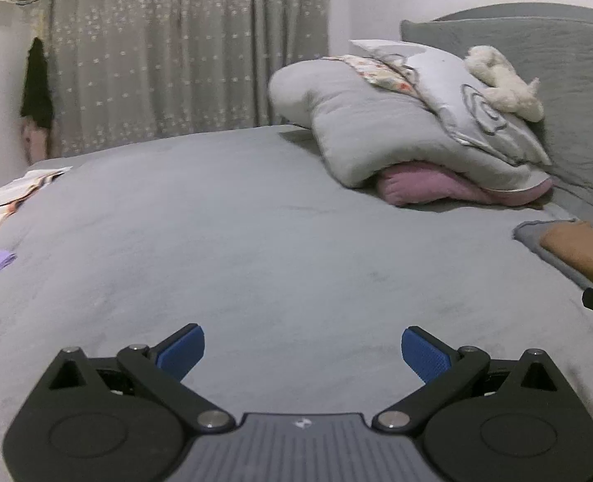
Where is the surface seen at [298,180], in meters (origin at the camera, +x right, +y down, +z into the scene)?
(0.005, -0.147, 0.741)

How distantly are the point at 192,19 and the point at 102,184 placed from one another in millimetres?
1824

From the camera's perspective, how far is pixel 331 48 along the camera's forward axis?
222.2 cm

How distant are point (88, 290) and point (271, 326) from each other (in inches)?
11.06

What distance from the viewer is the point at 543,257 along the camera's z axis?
416 millimetres

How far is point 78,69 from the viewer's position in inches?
66.92

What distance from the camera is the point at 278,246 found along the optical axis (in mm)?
474

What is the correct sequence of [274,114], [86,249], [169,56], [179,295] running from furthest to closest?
[274,114]
[169,56]
[86,249]
[179,295]

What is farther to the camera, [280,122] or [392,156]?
[280,122]

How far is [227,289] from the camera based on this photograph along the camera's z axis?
38.5 cm

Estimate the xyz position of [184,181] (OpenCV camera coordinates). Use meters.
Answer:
(-0.289, -0.156, 0.753)

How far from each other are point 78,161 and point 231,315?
1329mm

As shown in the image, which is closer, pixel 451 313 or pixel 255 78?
pixel 451 313

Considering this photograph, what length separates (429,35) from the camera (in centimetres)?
116.7

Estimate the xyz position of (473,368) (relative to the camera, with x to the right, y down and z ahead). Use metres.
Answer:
(0.053, 0.038, 0.076)

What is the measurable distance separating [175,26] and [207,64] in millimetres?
428

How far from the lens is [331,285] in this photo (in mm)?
392

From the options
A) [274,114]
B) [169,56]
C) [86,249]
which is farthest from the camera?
[274,114]

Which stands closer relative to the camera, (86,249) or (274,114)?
(86,249)

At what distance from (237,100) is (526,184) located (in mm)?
2153

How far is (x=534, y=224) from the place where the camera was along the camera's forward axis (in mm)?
475

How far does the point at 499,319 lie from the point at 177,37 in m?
2.518

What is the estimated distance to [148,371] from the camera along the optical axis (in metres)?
0.075
